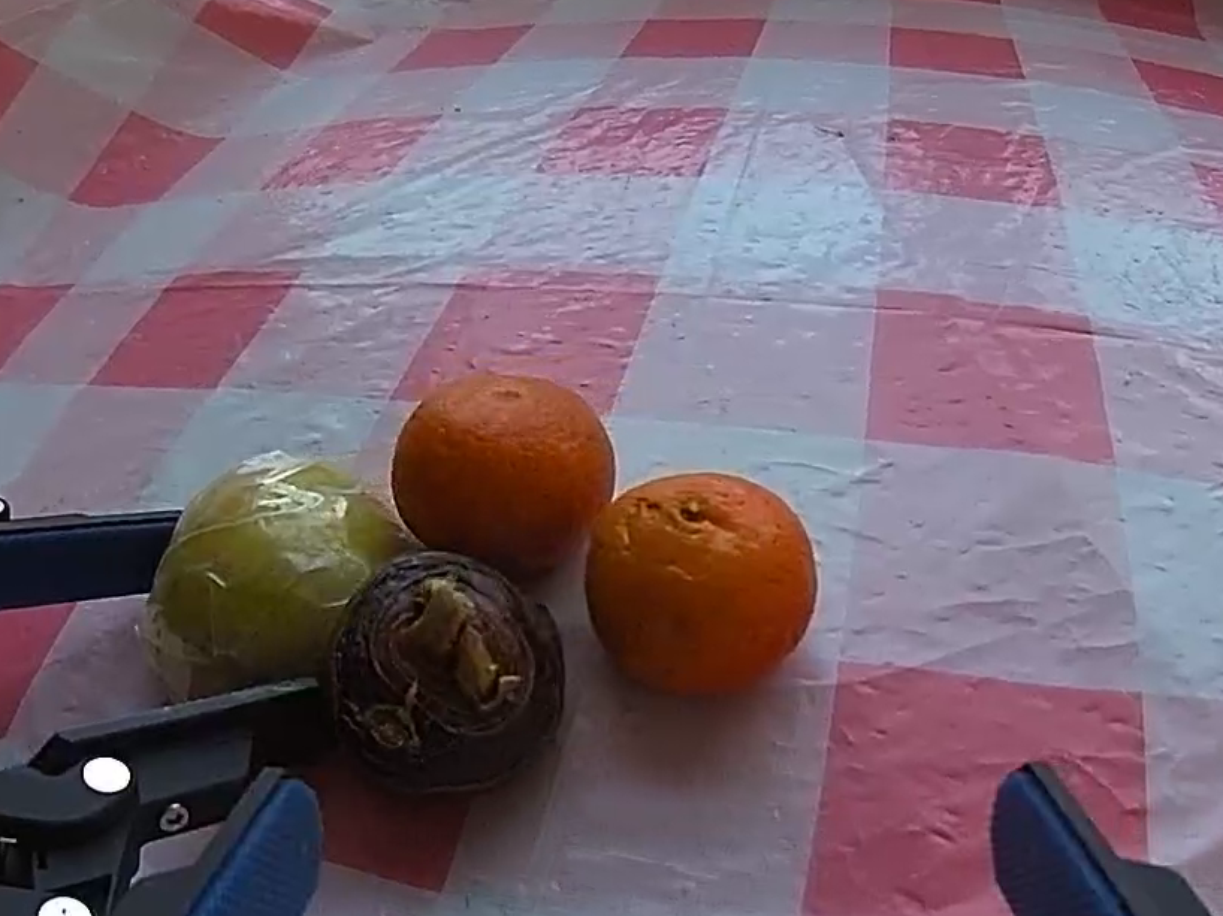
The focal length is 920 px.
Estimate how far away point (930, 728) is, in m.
0.151
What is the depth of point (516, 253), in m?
0.256
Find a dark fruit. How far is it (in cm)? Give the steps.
Pixel: (441, 659)
Edges: (447, 555), (447, 792)
Apparent span = 792 - 555 = 237 px
True span ≈ 3.7 cm
Distance from the camera = focal length * true span / apparent span = 920 * 3.7 / 237 = 14.4 cm
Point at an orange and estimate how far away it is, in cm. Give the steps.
Pixel: (700, 565)
Edges: (586, 584), (815, 584)
Apparent span = 815 - 586 = 229 px
True span ≈ 3.6 cm
Distance from the camera = focal length * true span / apparent span = 920 * 3.6 / 229 = 14.5 cm
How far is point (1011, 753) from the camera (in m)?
0.145
